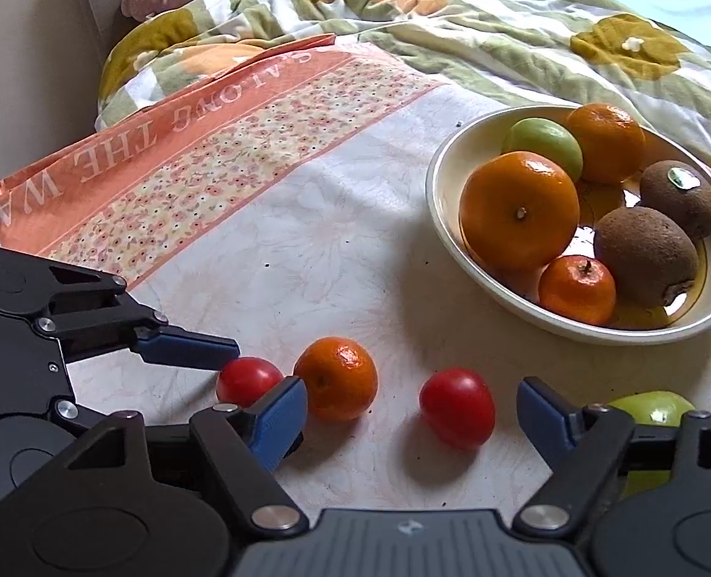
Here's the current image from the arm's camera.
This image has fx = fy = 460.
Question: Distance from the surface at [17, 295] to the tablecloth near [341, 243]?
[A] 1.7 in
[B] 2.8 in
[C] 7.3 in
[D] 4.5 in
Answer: C

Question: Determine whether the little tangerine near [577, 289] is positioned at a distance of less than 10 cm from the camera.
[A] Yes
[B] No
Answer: B

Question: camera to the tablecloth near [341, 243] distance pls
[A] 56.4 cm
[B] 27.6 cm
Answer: B

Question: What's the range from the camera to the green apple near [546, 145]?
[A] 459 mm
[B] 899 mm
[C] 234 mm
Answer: C

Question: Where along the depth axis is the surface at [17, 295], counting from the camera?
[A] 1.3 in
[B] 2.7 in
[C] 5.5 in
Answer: C

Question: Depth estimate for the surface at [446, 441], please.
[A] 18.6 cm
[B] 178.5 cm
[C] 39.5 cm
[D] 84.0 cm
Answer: A

